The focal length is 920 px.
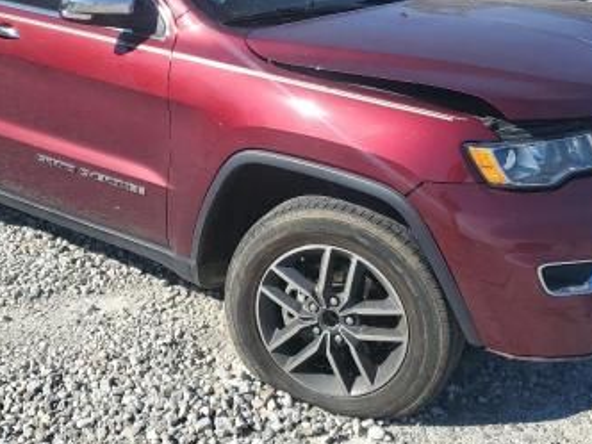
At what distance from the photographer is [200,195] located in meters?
3.34

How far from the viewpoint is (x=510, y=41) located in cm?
315

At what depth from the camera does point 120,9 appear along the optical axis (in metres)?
3.24

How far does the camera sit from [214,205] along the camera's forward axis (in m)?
3.32

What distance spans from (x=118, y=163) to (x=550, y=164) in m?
1.62

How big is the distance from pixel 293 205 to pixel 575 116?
96 cm

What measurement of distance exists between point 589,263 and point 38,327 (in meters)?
2.22

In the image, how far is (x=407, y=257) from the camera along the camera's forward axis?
2989 millimetres

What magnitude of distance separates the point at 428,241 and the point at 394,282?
20cm

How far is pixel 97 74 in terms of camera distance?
11.5ft

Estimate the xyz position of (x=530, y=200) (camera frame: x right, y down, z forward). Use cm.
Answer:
(70, -7, 285)

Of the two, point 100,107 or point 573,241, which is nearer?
point 573,241

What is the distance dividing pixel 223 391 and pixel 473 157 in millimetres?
1313

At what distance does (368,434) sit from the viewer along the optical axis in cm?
326

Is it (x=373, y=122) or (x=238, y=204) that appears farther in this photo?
(x=238, y=204)

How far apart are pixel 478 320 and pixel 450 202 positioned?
1.31 feet

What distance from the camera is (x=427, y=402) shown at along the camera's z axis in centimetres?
320

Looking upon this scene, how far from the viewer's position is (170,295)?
13.7ft

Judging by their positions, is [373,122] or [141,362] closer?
[373,122]

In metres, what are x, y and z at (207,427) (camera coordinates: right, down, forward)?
(-0.31, 0.71, 3.26)

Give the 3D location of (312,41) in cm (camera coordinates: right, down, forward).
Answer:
(6, -61, 312)
